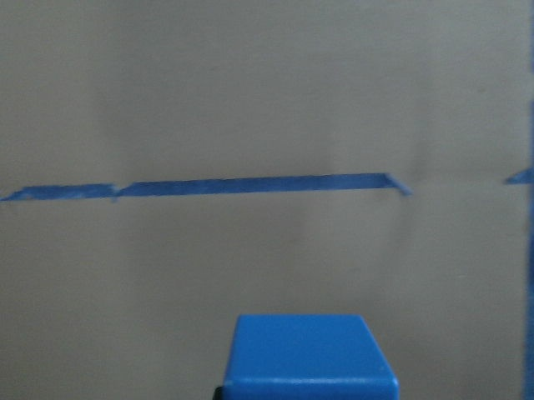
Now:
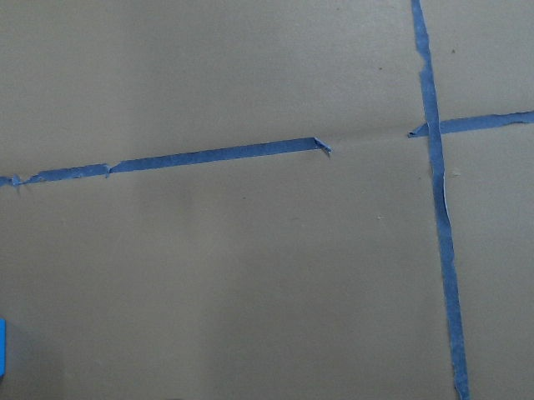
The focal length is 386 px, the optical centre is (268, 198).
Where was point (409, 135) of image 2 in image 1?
[508, 181]
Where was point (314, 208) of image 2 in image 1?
[377, 260]
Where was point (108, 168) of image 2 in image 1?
[115, 190]
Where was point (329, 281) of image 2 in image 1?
[387, 343]
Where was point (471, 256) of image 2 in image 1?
out of view
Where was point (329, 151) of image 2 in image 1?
[404, 191]
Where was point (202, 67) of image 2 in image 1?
[243, 65]
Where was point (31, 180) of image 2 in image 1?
[14, 197]
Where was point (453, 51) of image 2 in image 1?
out of view
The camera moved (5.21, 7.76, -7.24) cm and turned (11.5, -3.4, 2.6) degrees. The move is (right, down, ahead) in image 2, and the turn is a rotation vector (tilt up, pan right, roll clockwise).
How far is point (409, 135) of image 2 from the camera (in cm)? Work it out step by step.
In image 1: (508, 181)
Lens distortion: small
With the camera's turn undone = (508, 181) rotated by (-11.5, 3.4, -2.6) degrees = (544, 248)
Shift in x = 544 - 409 = 135 px
Pixels from centre = 544 - 268 = 276 px
Depth = (focal length · move right - pixels from centre · move ahead) / shift = (386 · 5.21 - 276 · (-7.24)) / 135 = (2011.06 - (-1998.24)) / 135 = 4009.3 / 135 = 29.7 cm
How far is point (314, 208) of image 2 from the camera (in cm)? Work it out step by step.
In image 1: (377, 260)
Lens distortion: small
With the camera's turn undone = (377, 260) rotated by (-11.5, 3.4, -2.6) degrees = (414, 339)
Shift in y = 339 - 208 = 131 px
Pixels from centre = 339 - 198 = 141 px
Depth = (focal length · move down - pixels from centre · move ahead) / shift = (386 · 7.76 - 141 · (-7.24)) / 131 = (2995.36 - (-1020.84)) / 131 = 4016.2 / 131 = 30.7 cm
